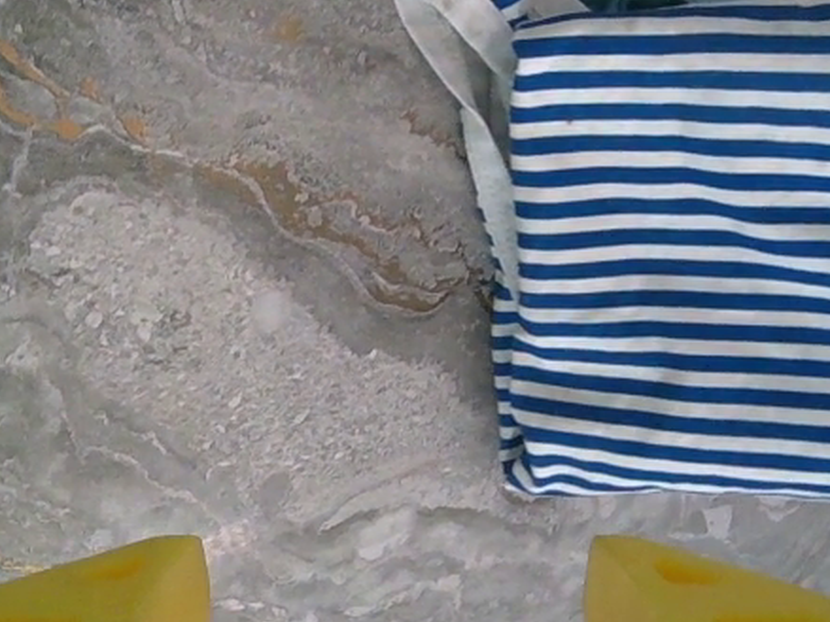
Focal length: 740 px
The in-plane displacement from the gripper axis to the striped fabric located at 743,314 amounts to 0.101 m right and 0.025 m down.
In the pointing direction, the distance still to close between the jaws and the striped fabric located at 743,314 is 0.123 m.
